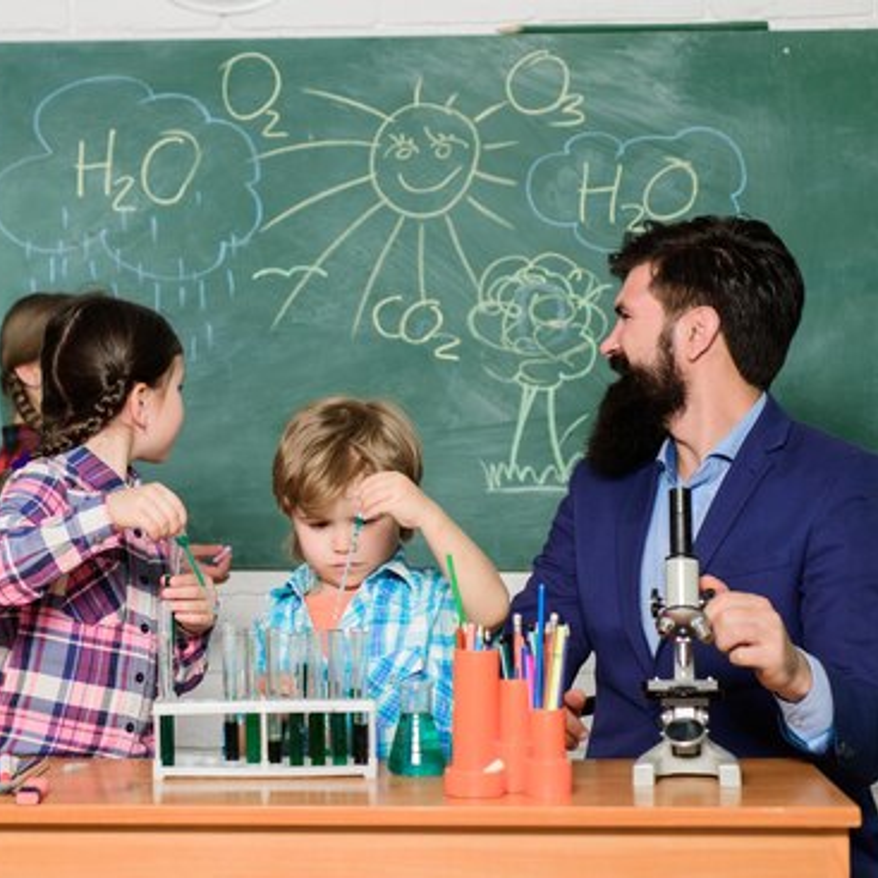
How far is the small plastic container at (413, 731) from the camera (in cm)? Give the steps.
Opposite edges: (426, 673), (407, 777)
Actual size ≈ 12.1 cm
Apparent size = √((426 - 407)² + (777 - 673)²) = 106 px
Focal length ≈ 1860 px
Depth = focal length × actual size / apparent size = 1860 × 12.1 / 106 = 212.3 cm
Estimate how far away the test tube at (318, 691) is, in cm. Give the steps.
Opposite edges: (315, 633), (318, 766)
Actual size ≈ 15.3 cm
Apparent size = √((318 - 315)² + (766 - 633)²) = 133 px
Depth = focal length × actual size / apparent size = 1860 × 15.3 / 133 = 214.0 cm
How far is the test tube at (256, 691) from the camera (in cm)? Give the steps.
Opposite edges: (261, 629), (253, 763)
Actual size ≈ 15.4 cm
Apparent size = √((261 - 253)² + (763 - 629)²) = 134 px
Depth = focal length × actual size / apparent size = 1860 × 15.4 / 134 = 213.8 cm
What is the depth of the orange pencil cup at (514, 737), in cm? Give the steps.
Opposite edges: (514, 678), (514, 795)
Actual size ≈ 12.6 cm
Apparent size = 795 - 678 = 117 px
Depth = focal length × actual size / apparent size = 1860 × 12.6 / 117 = 200.3 cm
